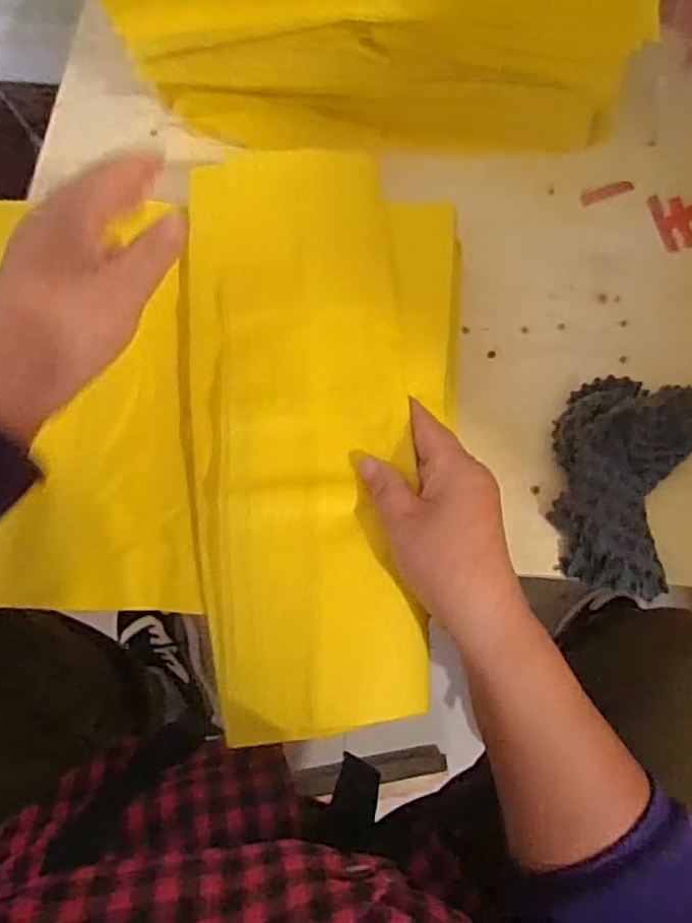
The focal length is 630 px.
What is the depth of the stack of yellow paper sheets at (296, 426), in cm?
37.1
